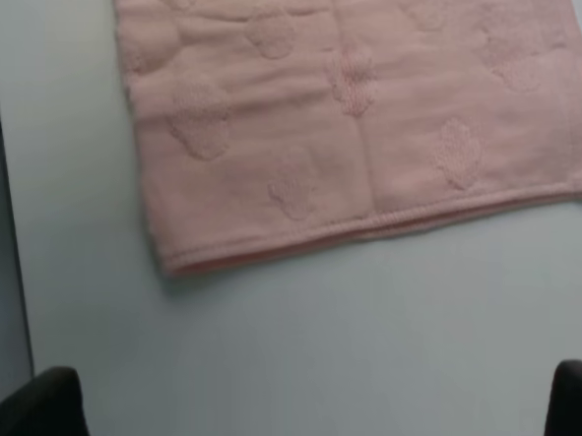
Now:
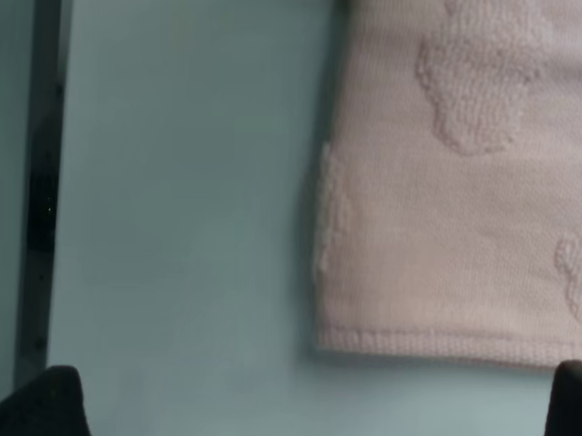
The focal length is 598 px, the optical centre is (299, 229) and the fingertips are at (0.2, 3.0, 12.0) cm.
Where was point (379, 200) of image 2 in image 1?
[170, 192]
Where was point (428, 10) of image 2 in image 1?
[164, 103]
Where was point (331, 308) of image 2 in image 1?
[161, 250]
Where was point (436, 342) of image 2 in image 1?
[220, 250]
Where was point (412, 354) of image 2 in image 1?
[208, 259]
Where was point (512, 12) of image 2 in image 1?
[204, 91]
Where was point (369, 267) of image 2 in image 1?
[173, 224]
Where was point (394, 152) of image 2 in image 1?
[171, 169]
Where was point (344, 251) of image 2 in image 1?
[159, 221]
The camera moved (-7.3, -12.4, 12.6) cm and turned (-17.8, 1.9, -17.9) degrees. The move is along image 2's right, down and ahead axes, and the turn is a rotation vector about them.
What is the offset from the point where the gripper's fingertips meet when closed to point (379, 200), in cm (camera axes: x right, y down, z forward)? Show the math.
In image 1: (170, 192)
Lens distortion: small
Without the rotation = (170, 192) rotated by (17.8, -1.9, 17.9) degrees = (188, -49)
Shift in y = -49 - 200 = -249 px
Pixels from centre = -49 - 229 = -278 px
Depth = (focal length · move down - pixels from centre · move ahead) / shift = (598 · (-12.4) - (-278) · 12.6) / (-249) = (-7415.2 - (-3502.8)) / (-249) = -3912.4 / (-249) = 15.7 cm
Right of the camera = (x - centre x) · depth / focal length = (379 - 299) · 15.7 / 598 = 2.1 cm
Down from the camera = (y - centre y) · depth / focal length = (200 - 229) · 15.7 / 598 = -0.8 cm
From the fingertips = (right, down, depth) - fingertips = (2.1, -0.8, 15.7) - (0.2, 3.0, 12.0) = (1.9, -3.8, 3.7) cm
Is that point where the fingertips would close? no
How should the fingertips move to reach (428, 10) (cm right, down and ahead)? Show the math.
In image 1: (164, 103)
Lens distortion: small
Without the rotation = (164, 103) rotated by (17.8, -1.9, 17.9) degrees = (207, -158)
Shift in x = 207 - 428 = -221 px
Pixels from centre = 207 - 299 = -92 px
Depth = (focal length · move right - pixels from centre · move ahead) / shift = (598 · (-7.3) - (-92) · 12.6) / (-221) = (-4365.4 - (-1159.2)) / (-221) = -3206.2 / (-221) = 14.5 cm
Right of the camera = (x - centre x) · depth / focal length = (428 - 299) · 14.5 / 598 = 3.1 cm
Down from the camera = (y - centre y) · depth / focal length = (10 - 229) · 14.5 / 598 = -5.3 cm
From the fingertips = (right, down, depth) - fingertips = (3.1, -5.3, 14.5) - (0.2, 3.0, 12.0) = (2.9, -8.3, 2.5) cm
Is that point where the fingertips would close? no
